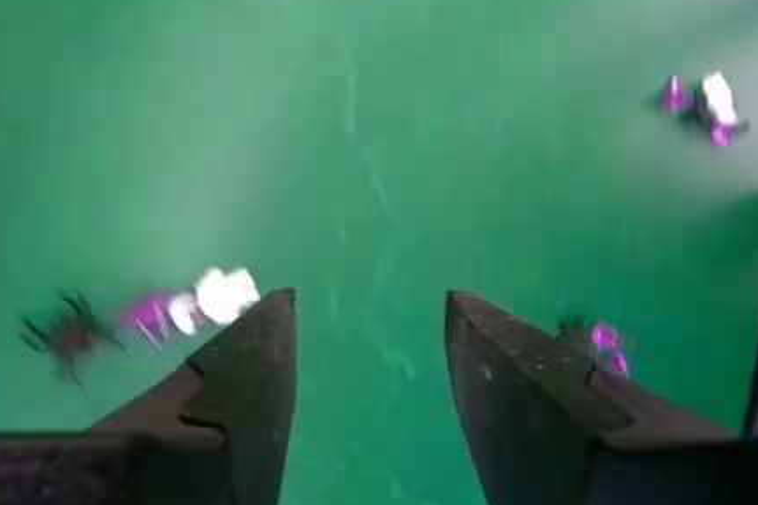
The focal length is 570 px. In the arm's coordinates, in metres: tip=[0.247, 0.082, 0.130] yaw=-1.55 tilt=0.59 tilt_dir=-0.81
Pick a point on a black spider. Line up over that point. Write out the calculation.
Black spider: pixel (76, 331)
Spot straight below the gripper: (197, 272)
Gap right in the image ≈ -0.046 m
Gap up in the image ≈ -0.020 m
Image right, in the arm's axes = (cos(yaw), sin(yaw)) = (cos(-1.55), sin(-1.55)) = (0.021, -1.000)
Image up, in the arm's axes = (-sin(yaw), cos(yaw)) = (1.000, 0.021)
Move = gap right × image right + gap up × image up = -0.046 × (0.021, -1.000) + (-0.020) × (1.000, 0.021) = (-0.021, 0.046) m
New position = tip + move = (0.247, 0.082) + (-0.021, 0.046) = (0.226, 0.128) m
Distance to move = √((-0.021)² + 0.046²) = 0.051 m
Lined up already (within 0.02 m)? 0.051 ≥ 0.02, so no
